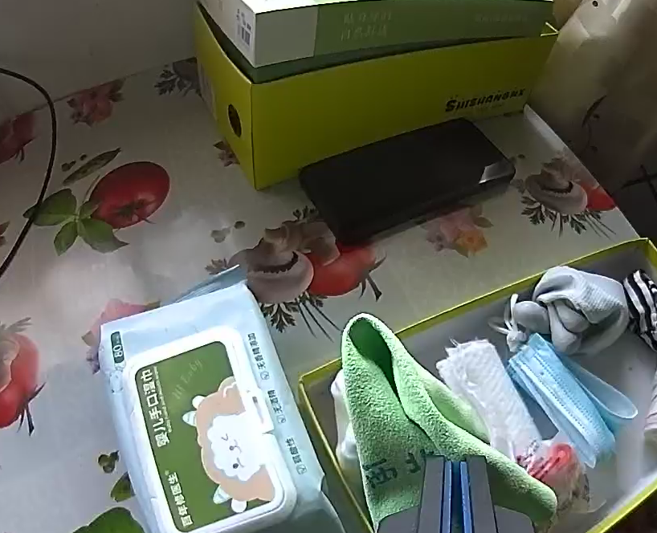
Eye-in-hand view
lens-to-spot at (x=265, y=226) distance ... 35.3 cm.
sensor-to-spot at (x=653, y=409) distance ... 25.8 cm.
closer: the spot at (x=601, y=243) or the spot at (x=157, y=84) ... The spot at (x=601, y=243).
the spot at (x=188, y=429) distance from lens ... 20.8 cm.
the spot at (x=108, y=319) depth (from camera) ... 31.0 cm.
